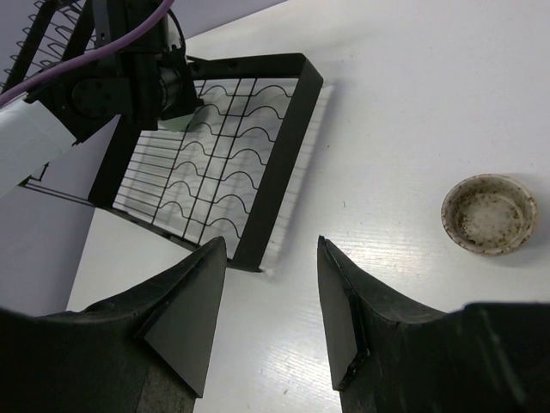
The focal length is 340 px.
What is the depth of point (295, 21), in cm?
55.1
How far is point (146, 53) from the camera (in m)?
0.343
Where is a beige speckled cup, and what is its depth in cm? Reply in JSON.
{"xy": [490, 212], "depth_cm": 31.7}
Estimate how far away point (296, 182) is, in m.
0.461
